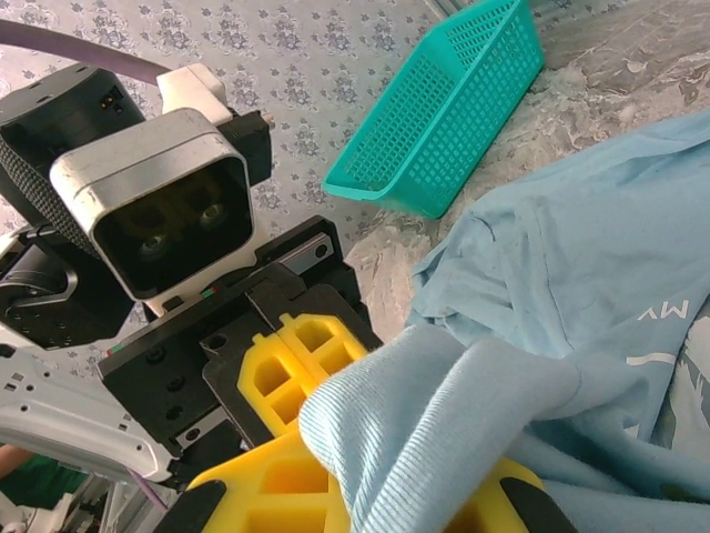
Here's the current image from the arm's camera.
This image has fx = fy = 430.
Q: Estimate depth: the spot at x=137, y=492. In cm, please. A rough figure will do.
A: From the viewpoint of this photo, the spot at x=137, y=492 is 92 cm away.
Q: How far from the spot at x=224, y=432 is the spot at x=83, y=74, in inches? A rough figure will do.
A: The vector from the spot at x=83, y=74 to the spot at x=224, y=432 has a length of 16 in.
